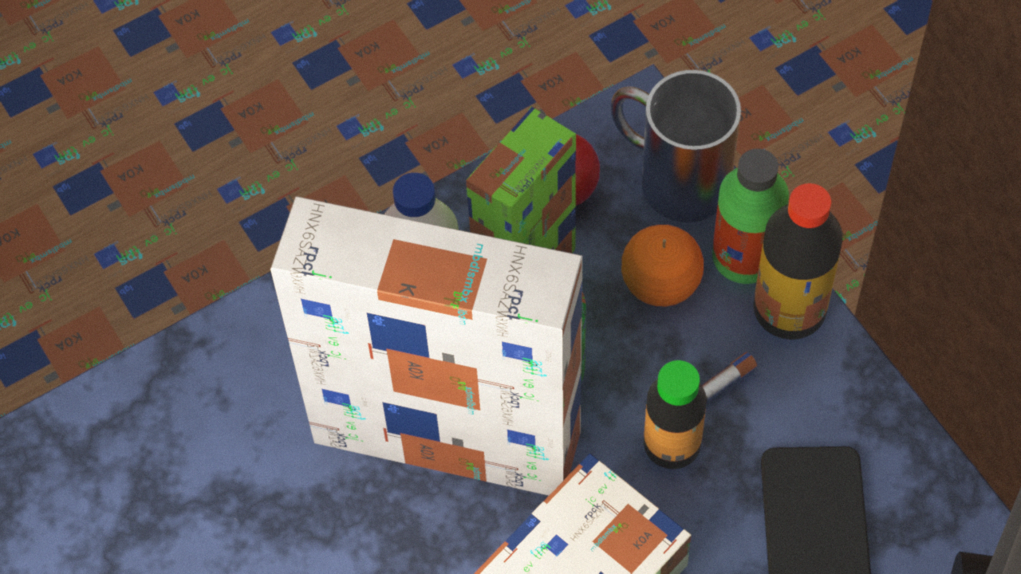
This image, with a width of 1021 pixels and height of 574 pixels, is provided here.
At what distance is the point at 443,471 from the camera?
1657 mm

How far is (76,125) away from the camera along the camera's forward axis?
292.2 cm

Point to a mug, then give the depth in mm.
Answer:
[688,122], 1756 mm

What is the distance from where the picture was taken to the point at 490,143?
113.90 inches

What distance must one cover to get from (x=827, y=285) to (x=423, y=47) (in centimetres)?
141.1

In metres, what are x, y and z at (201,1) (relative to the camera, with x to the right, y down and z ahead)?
(-0.430, -0.396, 3.015)

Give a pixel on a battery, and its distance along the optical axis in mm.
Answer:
(728, 375), 1676 mm

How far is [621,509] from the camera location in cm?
157.3

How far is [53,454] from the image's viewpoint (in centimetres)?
167.3

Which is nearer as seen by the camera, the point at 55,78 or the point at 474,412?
the point at 474,412

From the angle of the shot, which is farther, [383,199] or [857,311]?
[383,199]

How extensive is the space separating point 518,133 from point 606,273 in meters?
0.19

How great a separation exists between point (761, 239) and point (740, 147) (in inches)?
48.29

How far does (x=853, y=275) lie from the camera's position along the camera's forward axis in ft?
9.13

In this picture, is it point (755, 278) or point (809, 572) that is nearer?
point (809, 572)

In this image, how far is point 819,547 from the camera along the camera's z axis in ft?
5.29

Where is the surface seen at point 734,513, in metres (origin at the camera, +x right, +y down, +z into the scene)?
(0.169, 0.171, 1.637)

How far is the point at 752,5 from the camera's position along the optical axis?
9.808 ft

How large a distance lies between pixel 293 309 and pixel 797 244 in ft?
1.25
